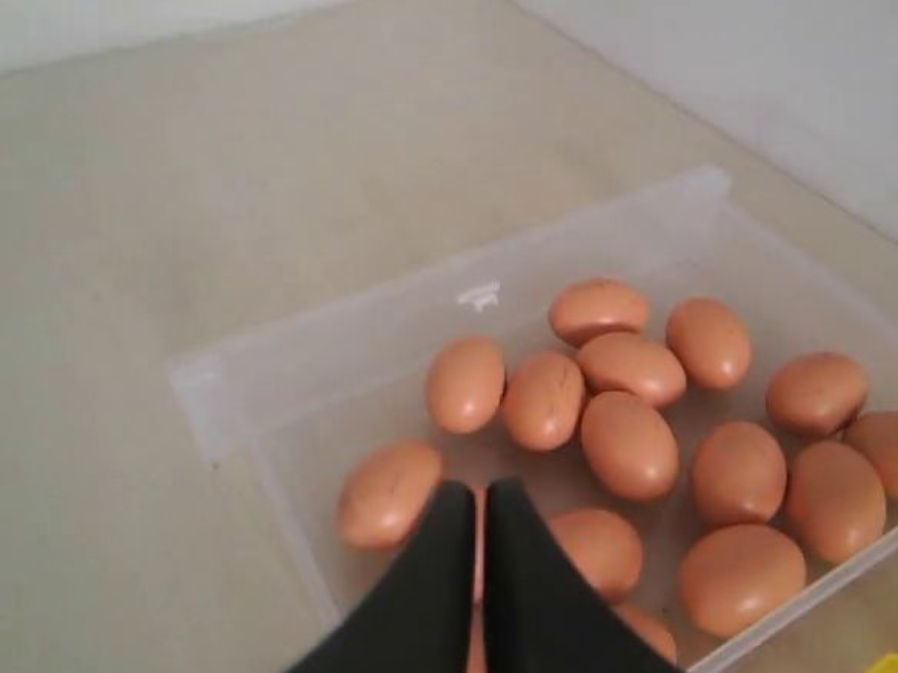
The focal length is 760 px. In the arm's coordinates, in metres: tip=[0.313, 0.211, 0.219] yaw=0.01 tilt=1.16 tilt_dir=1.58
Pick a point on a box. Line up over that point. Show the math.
Box: at (319, 386)
Spot straight below the gripper: below the image
Gap right in the image ≈ -0.090 m
Gap up in the image ≈ 0.217 m
Image right, in the arm's axes = (cos(yaw), sin(yaw)) = (cos(0.01), sin(0.01)) = (1.000, 0.010)
Image up, in the arm's axes = (-sin(yaw), cos(yaw)) = (-0.010, 1.000)
Move = gap right * image right + gap up * image up = -0.090 * (1.000, 0.010) + 0.217 * (-0.010, 1.000) = (-0.092, 0.216) m
New position = tip + move = (0.313, 0.211) + (-0.092, 0.216) = (0.221, 0.427) m
Distance to move = sqrt((-0.092)^2 + 0.216^2) = 0.235 m
Lined up before the move (within 0.02 m)? 0.235 >= 0.02, so no
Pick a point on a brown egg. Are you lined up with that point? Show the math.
Brown egg: at (743, 570)
Spot straight below the gripper: below the image
Gap right in the image ≈ 0.107 m
Gap up in the image ≈ 0.091 m
Image right, in the arm's axes = (cos(yaw), sin(yaw)) = (cos(0.01), sin(0.01)) = (1.000, 0.010)
Image up, in the arm's axes = (-sin(yaw), cos(yaw)) = (-0.010, 1.000)
Move = gap right * image right + gap up * image up = 0.107 * (1.000, 0.010) + 0.091 * (-0.010, 1.000) = (0.106, 0.092) m
New position = tip + move = (0.313, 0.211) + (0.106, 0.092) = (0.419, 0.303) m
Distance to move = sqrt(0.106^2 + 0.092^2) = 0.140 m
Lined up (within 0.02 m)? 0.140 >= 0.02, so no
